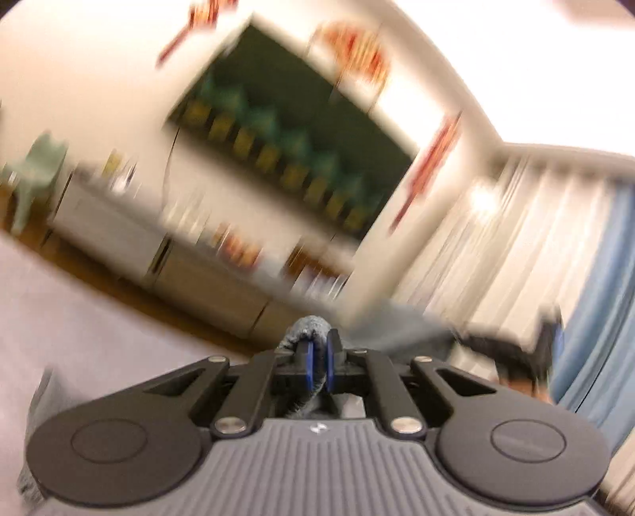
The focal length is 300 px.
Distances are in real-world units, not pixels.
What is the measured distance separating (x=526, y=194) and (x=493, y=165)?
1.802 feet

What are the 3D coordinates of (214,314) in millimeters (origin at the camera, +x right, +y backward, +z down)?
(-529, -1423, 219)

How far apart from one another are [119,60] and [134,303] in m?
1.380

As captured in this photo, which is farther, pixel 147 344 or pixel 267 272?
pixel 267 272

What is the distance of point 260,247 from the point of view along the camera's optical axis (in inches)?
70.94

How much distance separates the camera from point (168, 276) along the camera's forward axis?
4.185ft

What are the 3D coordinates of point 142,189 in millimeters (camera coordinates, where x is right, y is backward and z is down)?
(-989, -1402, -458)

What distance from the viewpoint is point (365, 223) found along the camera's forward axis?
190.6 centimetres

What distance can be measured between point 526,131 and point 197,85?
2.259m

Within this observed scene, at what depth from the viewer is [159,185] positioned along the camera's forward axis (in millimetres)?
1434

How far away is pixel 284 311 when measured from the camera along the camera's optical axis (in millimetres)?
1569

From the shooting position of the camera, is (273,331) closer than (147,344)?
No

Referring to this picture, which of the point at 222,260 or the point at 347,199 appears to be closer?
the point at 222,260

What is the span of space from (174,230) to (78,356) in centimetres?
105.9

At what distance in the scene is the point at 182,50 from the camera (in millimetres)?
1185

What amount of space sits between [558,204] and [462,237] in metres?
0.833

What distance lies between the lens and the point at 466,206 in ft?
6.169

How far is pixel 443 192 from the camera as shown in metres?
2.141

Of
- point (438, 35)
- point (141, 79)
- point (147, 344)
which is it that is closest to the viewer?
point (147, 344)

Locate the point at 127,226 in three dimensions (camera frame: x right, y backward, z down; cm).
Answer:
(-87.9, -114.6, -20.8)

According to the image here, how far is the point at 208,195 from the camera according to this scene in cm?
157.2

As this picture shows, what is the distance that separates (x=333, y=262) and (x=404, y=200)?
69.6cm

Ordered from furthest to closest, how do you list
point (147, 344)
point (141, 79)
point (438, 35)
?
point (438, 35), point (141, 79), point (147, 344)
